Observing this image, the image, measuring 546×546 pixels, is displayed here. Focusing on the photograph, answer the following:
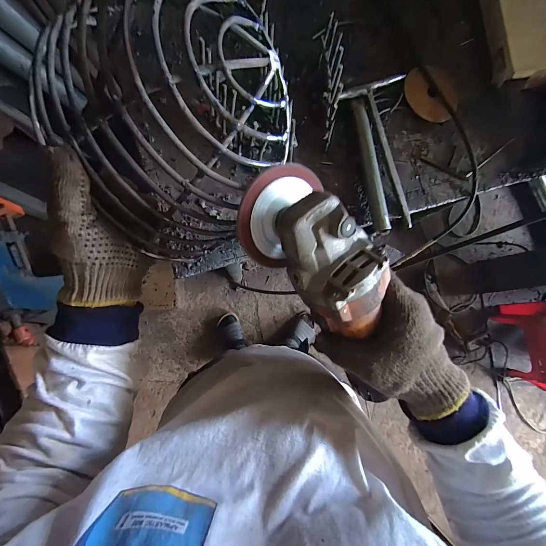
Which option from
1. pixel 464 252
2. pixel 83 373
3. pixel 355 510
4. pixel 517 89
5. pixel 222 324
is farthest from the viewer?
pixel 464 252

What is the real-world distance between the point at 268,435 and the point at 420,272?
47.91 inches

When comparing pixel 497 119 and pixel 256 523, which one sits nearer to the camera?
pixel 256 523

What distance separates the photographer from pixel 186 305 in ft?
4.203

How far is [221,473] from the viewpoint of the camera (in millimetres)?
238

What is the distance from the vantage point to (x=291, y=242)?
0.735 feet

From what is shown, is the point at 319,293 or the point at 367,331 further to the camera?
the point at 367,331

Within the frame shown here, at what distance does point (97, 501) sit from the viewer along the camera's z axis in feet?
0.629

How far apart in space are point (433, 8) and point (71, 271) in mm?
647

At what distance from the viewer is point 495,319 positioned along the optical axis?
1.351 meters

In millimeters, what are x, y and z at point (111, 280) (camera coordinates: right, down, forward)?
(-149, 8, 276)

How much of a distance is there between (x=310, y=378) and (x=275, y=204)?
0.645ft

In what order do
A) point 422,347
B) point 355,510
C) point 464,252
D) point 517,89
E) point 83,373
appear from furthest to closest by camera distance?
1. point 464,252
2. point 517,89
3. point 83,373
4. point 422,347
5. point 355,510

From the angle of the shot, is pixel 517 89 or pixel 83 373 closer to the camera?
pixel 83 373

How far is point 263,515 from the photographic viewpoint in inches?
8.34

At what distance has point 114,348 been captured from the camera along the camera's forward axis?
0.946ft

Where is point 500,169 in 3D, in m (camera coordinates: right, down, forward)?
(0.369, -0.166, 0.467)

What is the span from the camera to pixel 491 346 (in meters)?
1.325

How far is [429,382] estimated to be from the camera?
0.811 feet

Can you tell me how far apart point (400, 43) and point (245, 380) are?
1.831 feet

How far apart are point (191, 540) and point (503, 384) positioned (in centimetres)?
167.5

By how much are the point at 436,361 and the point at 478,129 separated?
41.7cm

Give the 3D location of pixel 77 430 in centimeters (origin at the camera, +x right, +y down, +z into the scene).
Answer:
(-17.5, 14.3, 26.6)
